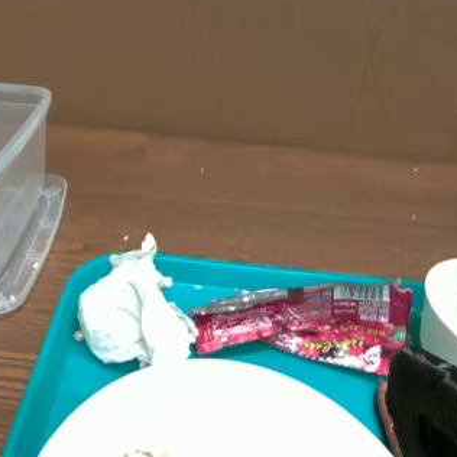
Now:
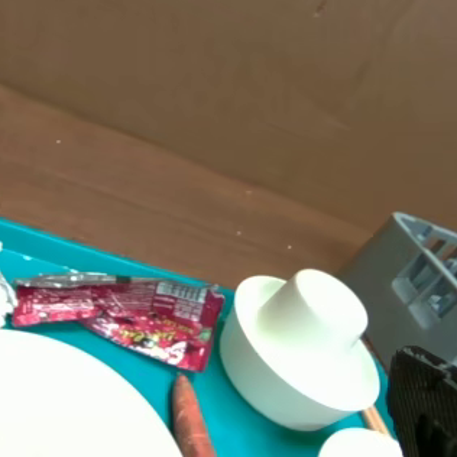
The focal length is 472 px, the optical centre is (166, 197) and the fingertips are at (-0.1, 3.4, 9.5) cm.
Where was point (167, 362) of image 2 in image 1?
[364, 370]
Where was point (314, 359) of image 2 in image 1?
out of view
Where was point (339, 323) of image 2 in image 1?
out of view
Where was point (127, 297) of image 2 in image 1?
[305, 308]
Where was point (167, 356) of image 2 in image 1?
[362, 364]
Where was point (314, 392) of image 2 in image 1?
out of view
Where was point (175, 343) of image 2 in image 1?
[368, 348]
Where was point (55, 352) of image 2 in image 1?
[242, 375]
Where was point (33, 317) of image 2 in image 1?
[216, 343]
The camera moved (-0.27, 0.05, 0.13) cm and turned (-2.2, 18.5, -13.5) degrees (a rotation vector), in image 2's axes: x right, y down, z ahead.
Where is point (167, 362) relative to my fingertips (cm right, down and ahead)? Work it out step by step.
In image 1: (364, 370)
Lens distortion: small
Corrected for the turn = (364, 370) rotated by (2.2, -18.5, 13.5) degrees = (162, 361)
Shift in x = 162 - 167 = -5 px, too small to triangulate
Depth ≈ 32.2 cm
Right of the camera = (x - centre x) · depth / focal length = (167 - 166) · 32.2 / 472 = 0.1 cm
Down from the camera = (y - centre y) · depth / focal length = (362 - 197) · 32.2 / 472 = 11.3 cm
From the fingertips = (right, down, depth) - fingertips = (0.1, 11.3, 32.2) - (-0.1, 3.4, 9.5) = (0.2, 7.9, 22.7) cm
Between the fingers? no
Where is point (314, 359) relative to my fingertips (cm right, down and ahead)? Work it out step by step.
In image 1: out of view, so can't triangulate
Depth ≈ 29.9 cm
Right of the camera = (x - centre x) · depth / focal length = (314 - 166) · 29.9 / 472 = 9.4 cm
Down from the camera = (y - centre y) · depth / focal length = (359 - 197) · 29.9 / 472 = 10.3 cm
From the fingertips = (right, down, depth) - fingertips = (9.4, 10.3, 29.9) - (-0.1, 3.4, 9.5) = (9.5, 6.9, 20.4) cm
Between the fingers? no
